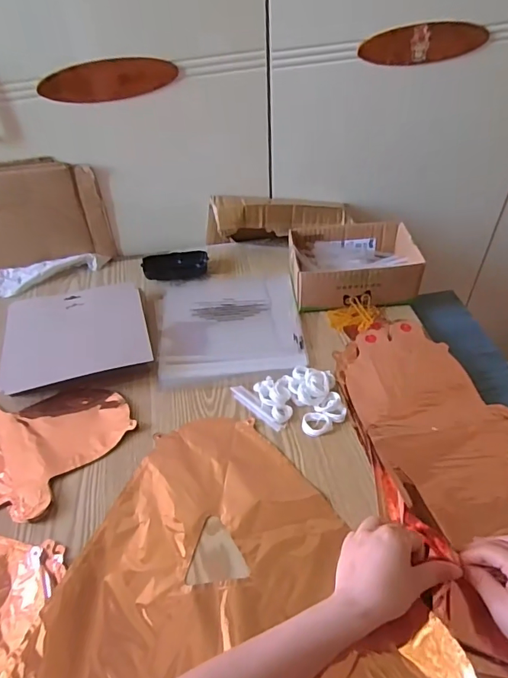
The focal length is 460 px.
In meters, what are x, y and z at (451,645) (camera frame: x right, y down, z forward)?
(0.162, 0.252, 0.365)

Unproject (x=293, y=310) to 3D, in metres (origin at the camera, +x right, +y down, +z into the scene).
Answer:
(0.060, -0.041, 0.721)

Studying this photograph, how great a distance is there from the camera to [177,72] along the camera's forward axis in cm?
71.2

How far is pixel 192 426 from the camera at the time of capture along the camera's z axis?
574mm

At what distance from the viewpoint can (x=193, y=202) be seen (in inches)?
40.04

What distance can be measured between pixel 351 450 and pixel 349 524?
0.093 m

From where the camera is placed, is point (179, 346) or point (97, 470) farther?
point (179, 346)

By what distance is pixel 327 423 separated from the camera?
56.1cm

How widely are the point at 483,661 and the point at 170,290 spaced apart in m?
0.631

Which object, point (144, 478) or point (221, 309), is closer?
point (144, 478)

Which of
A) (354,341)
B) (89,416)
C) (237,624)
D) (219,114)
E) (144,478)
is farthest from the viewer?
(219,114)

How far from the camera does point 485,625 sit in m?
0.393

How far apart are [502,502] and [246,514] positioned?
26.4 centimetres

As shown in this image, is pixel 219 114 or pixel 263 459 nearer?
pixel 263 459

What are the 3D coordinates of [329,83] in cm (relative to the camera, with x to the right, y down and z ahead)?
(11.4, -39.0, 75.8)

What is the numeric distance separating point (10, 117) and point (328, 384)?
611mm

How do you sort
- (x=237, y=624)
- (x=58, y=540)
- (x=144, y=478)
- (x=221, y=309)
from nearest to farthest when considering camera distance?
(x=237, y=624), (x=58, y=540), (x=144, y=478), (x=221, y=309)

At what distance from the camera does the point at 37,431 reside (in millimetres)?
578

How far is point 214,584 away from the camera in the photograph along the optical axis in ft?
1.406

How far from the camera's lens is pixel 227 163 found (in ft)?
3.281

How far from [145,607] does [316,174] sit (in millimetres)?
721

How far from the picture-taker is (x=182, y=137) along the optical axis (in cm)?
94.0

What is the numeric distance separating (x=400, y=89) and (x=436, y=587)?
72.2 cm
